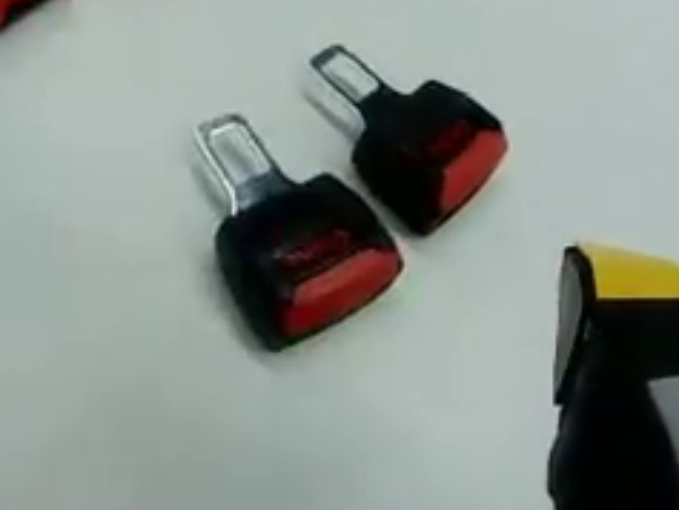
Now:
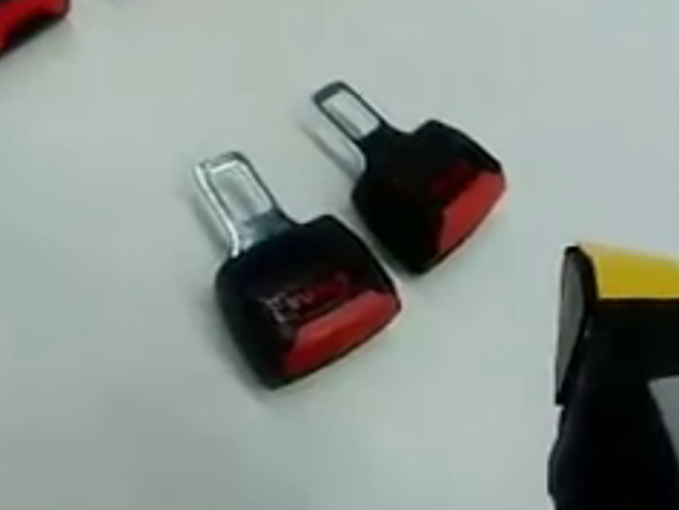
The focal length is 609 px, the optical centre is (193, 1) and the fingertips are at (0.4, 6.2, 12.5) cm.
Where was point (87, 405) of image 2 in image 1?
[90, 372]
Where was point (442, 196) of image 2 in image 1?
[443, 155]
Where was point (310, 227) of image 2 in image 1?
[310, 186]
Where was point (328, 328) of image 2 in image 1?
[329, 285]
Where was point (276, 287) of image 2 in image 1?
[276, 246]
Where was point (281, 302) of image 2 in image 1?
[281, 260]
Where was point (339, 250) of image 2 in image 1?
[339, 208]
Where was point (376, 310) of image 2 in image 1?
[378, 269]
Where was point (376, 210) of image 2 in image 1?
[377, 172]
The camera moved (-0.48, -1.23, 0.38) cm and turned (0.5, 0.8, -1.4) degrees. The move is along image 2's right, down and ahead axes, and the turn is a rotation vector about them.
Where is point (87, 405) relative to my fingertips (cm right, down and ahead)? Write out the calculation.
Match in image 1: (90, 372)
Lens distortion: too large to triangulate
Depth by eye ≈ 17.3 cm
Right of the camera ≈ -3.7 cm
Down from the camera ≈ 13.9 cm
From the fingertips = (right, down, depth) - fingertips = (-3.7, 13.9, 17.3) - (0.4, 6.2, 12.5) = (-4.1, 7.7, 4.8) cm
If I closed now, would that point be between the fingertips? no
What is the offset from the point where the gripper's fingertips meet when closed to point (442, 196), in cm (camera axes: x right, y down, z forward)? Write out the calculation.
Match in image 1: (443, 155)
Lens distortion: too large to triangulate
Depth by eye ≈ 21.5 cm
Right of the camera ≈ 9.7 cm
Down from the camera ≈ 7.6 cm
From the fingertips = (right, down, depth) - fingertips = (9.7, 7.6, 21.5) - (0.4, 6.2, 12.5) = (9.3, 1.4, 9.0) cm
If I closed now, would that point be between the fingertips? no
